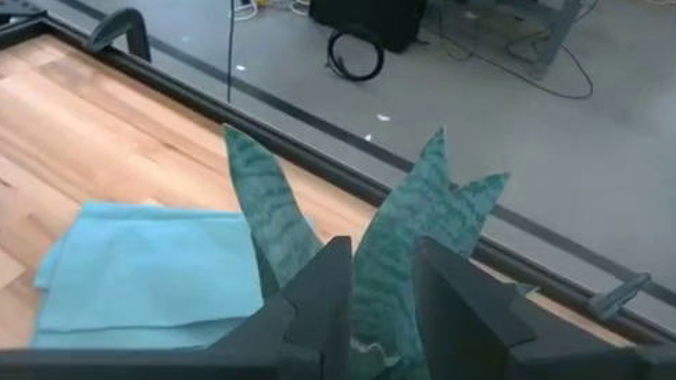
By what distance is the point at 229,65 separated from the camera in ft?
6.938

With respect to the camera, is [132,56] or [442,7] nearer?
[132,56]

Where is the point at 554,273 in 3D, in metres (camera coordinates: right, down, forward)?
(0.229, 0.088, 0.472)

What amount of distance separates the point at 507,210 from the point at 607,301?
1403 millimetres

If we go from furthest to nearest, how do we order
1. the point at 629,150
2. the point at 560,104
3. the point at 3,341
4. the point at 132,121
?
the point at 560,104 → the point at 629,150 → the point at 132,121 → the point at 3,341

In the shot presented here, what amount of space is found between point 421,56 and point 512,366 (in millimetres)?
2589

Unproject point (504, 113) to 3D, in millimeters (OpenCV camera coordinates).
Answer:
(853, -395, 2266)

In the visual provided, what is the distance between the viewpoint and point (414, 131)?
2.015 m

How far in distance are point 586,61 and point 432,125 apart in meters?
1.510

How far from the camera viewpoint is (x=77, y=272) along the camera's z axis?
1.240 ft

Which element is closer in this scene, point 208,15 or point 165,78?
point 165,78

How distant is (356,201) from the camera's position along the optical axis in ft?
1.667

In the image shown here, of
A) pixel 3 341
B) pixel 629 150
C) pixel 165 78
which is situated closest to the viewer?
pixel 3 341

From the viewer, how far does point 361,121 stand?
1993 millimetres

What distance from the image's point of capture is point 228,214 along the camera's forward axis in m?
0.448

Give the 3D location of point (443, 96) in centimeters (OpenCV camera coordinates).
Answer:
(53.7, -47.7, 225.7)

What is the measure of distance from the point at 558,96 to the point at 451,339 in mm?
2746

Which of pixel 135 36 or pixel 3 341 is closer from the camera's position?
pixel 3 341

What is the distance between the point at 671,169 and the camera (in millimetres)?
2198

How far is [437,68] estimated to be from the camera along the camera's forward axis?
8.016 feet

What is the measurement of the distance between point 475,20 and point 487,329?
3.241 metres

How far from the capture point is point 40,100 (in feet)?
1.738

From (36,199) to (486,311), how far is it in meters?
0.484
